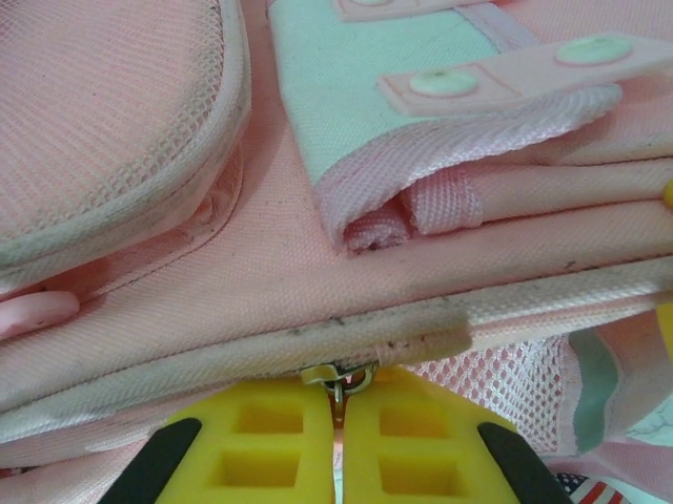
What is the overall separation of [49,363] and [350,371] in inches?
2.20

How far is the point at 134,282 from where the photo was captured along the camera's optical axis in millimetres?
87

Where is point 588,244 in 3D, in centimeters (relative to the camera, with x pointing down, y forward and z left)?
(-0.1, 7.3, -4.5)

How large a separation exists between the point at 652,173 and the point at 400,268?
5.2cm

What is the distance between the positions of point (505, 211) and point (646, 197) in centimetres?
2.8

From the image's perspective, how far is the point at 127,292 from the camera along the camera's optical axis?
0.09m

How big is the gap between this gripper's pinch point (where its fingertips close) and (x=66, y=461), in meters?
0.07

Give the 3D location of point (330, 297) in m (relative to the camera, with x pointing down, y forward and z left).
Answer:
(0.008, 0.072, 0.001)

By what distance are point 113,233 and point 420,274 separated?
5.8 cm

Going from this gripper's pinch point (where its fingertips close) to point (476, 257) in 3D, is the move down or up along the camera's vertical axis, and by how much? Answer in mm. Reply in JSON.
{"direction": "up", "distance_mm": 28}

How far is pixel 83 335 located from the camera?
0.08m

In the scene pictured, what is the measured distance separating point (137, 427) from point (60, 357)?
0.069 ft

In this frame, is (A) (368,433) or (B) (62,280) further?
(B) (62,280)

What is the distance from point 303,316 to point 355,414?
1.8cm

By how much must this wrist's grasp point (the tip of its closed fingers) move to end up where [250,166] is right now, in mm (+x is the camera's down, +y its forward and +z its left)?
(-50, 4, 21)

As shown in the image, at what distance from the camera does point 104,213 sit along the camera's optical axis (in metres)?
0.08

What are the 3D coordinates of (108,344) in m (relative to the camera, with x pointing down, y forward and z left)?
(0.018, 0.075, 0.042)

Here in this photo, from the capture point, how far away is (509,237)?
0.246 ft

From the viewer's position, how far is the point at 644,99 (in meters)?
0.09

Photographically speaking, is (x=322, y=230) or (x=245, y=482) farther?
(x=322, y=230)

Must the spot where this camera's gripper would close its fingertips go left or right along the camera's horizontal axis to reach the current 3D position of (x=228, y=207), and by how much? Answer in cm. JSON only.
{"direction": "left", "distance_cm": 2.5}

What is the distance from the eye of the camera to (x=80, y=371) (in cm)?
7.4

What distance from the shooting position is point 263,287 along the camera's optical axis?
7.7cm

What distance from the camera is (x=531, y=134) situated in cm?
7.2
